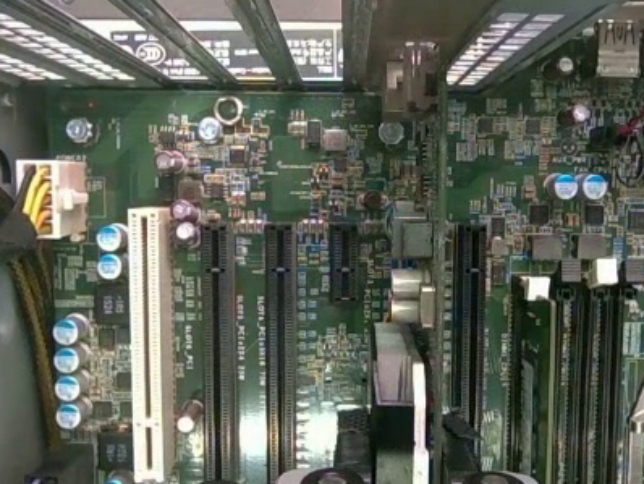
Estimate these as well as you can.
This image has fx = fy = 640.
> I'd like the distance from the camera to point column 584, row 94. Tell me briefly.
Maybe 0.201 metres.
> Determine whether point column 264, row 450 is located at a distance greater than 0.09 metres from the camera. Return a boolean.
True
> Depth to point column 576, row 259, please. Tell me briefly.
Around 0.191 metres.
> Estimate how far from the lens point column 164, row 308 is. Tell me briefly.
Around 0.206 metres.
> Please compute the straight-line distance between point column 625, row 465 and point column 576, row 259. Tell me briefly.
approx 0.078 metres
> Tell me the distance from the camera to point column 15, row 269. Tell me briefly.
Roughly 0.201 metres.
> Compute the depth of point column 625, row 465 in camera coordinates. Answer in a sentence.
That's 0.211 metres.
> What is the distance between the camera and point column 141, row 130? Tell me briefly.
Around 0.209 metres.
